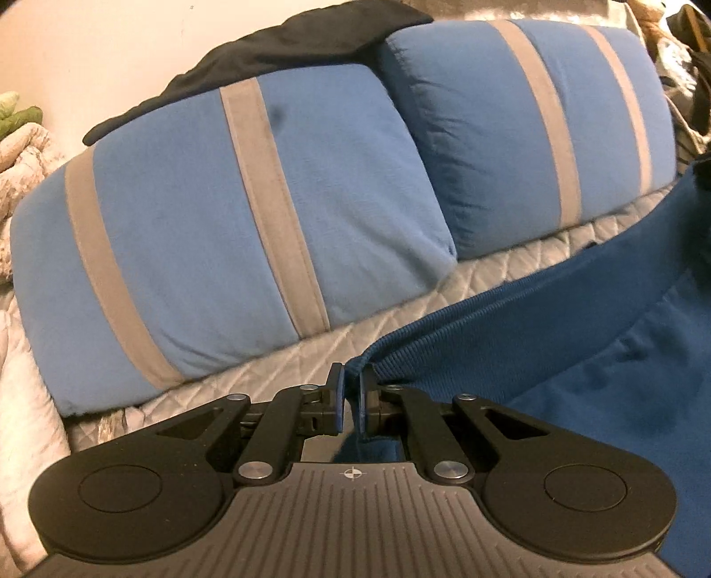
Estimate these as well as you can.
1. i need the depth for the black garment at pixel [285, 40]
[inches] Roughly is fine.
around 13 inches
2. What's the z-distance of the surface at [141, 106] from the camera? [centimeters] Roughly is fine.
around 30 centimeters
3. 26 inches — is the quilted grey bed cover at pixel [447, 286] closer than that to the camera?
yes
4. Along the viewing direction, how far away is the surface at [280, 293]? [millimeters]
around 342 millimeters
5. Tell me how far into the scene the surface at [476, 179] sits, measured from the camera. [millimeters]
around 355 millimeters
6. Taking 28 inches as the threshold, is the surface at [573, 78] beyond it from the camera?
no
